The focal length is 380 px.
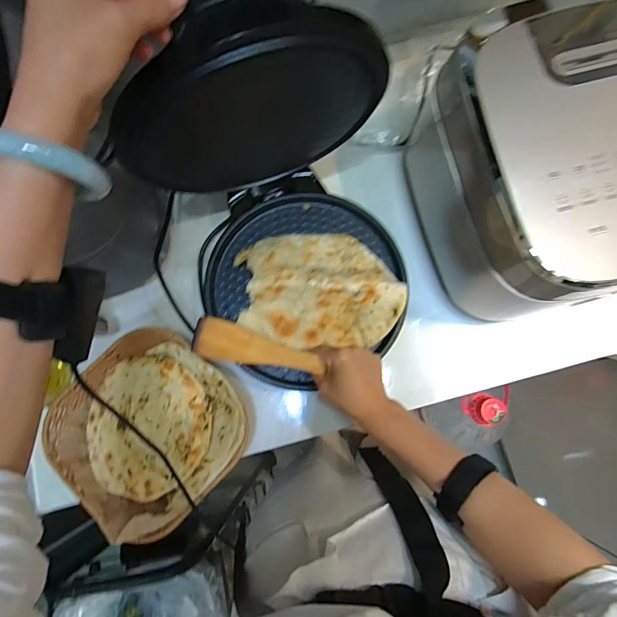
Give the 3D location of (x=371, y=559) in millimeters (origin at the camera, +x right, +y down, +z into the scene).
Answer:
(57, 230, 351)

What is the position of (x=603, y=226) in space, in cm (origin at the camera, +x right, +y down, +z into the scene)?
(28.7, -8.0, 37.2)

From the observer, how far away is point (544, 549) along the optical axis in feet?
1.023

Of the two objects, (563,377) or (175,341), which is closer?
(175,341)

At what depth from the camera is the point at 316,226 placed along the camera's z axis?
23.03 inches

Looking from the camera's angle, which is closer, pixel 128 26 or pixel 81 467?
pixel 128 26

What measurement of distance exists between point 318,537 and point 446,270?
0.406m

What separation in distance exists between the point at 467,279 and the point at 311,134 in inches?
11.82

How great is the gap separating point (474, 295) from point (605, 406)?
93.0cm

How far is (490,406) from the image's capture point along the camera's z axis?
951 mm

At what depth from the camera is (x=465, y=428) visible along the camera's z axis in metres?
1.020

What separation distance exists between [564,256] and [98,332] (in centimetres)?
60.0

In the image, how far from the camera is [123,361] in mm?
553

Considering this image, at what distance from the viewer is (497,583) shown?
1.175 ft

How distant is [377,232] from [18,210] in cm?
45.3

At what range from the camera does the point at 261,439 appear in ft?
1.894

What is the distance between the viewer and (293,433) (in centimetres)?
57.6

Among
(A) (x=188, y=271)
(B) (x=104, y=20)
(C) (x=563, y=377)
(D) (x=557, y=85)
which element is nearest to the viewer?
(B) (x=104, y=20)

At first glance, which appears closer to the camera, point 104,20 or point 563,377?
point 104,20

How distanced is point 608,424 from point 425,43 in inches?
46.26

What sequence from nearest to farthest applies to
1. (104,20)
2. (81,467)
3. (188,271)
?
1. (104,20)
2. (81,467)
3. (188,271)

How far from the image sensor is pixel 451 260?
57.7 centimetres

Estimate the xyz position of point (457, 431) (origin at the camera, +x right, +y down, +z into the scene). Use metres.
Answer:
(0.405, 0.335, 1.036)
